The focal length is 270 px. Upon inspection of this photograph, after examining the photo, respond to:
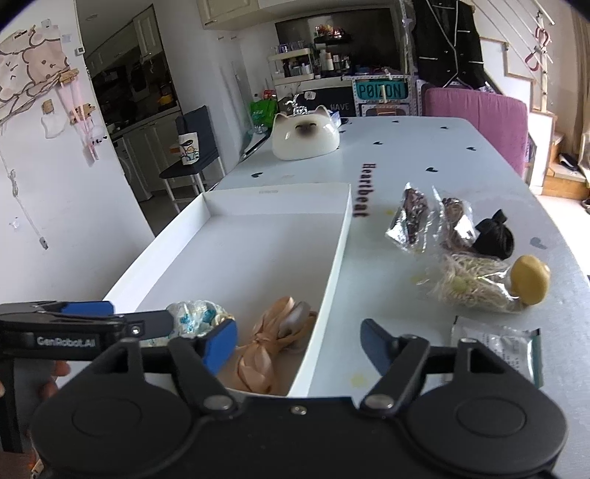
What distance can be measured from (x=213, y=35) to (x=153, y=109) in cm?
121.3

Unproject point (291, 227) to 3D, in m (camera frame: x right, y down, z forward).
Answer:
(-0.015, -0.043, 0.421)

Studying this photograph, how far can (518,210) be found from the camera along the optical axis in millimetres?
359

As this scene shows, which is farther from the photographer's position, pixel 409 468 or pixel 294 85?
pixel 294 85

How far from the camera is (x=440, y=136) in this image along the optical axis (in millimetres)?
672

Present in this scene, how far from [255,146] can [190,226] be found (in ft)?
6.456

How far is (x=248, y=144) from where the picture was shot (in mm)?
2224

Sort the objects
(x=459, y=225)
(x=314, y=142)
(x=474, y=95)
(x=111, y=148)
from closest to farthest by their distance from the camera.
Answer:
1. (x=459, y=225)
2. (x=314, y=142)
3. (x=111, y=148)
4. (x=474, y=95)

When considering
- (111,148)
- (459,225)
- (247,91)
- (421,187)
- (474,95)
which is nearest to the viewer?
(459,225)

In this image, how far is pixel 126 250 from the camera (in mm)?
1283

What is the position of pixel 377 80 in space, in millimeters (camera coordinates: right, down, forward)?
(515, -1194, 1535)

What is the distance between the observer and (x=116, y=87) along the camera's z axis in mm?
2256

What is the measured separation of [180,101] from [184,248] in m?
2.168

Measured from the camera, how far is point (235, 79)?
199.0 cm

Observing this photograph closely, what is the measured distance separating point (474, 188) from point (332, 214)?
0.284 m

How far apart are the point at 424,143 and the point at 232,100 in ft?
6.397

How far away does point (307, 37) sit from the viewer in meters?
1.740

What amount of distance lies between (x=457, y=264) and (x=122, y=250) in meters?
1.503

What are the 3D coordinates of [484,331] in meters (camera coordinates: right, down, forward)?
(0.179, 0.073, 0.217)

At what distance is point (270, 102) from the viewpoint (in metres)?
2.083

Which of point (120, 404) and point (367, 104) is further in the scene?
point (367, 104)

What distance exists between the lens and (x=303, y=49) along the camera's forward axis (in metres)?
1.592

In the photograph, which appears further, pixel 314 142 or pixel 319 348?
pixel 314 142
